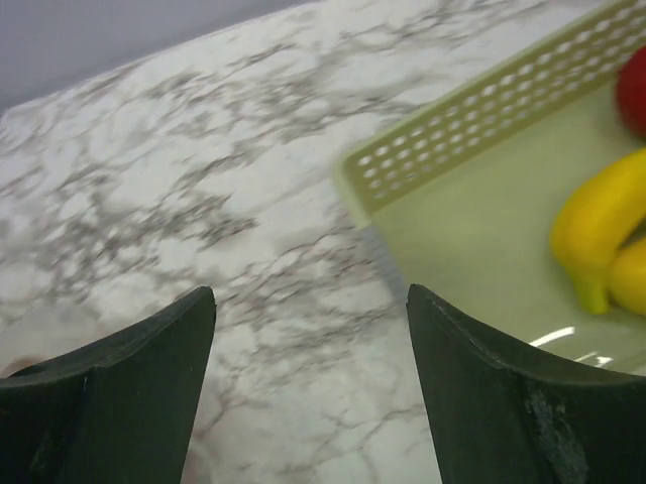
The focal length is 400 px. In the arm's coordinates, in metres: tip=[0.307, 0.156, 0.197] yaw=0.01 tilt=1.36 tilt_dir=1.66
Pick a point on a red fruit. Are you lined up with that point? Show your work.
Red fruit: pixel (631, 83)
Spot straight below the gripper: (404, 372)
Gap right in the image: about 0.189 m
Gap up in the image: about 0.173 m
Image right, in the arm's axes = (cos(yaw), sin(yaw)) = (cos(0.01), sin(0.01)) = (1.000, 0.010)
Image up, in the arm's axes = (-sin(yaw), cos(yaw)) = (-0.010, 1.000)
Move = gap right * image right + gap up * image up = 0.189 * (1.000, 0.010) + 0.173 * (-0.010, 1.000) = (0.187, 0.175) m
Target = tip + move = (0.307, 0.156) + (0.187, 0.175) = (0.494, 0.331) m
Distance to move = sqrt(0.187^2 + 0.175^2) = 0.256 m
Lined up (within 0.02 m)? 0.256 >= 0.02, so no
